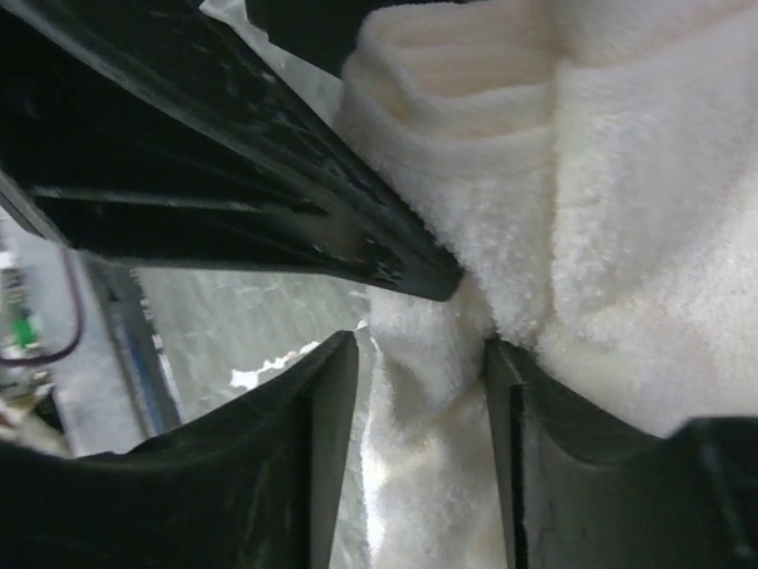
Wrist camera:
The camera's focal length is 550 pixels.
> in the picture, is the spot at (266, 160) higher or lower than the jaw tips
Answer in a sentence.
The spot at (266, 160) is higher in the picture.
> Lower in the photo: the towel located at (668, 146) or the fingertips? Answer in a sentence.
In the photo, the fingertips appear lower than the towel located at (668, 146).
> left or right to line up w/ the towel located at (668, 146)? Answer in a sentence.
Compared with the jaws, the towel located at (668, 146) is off to the right.
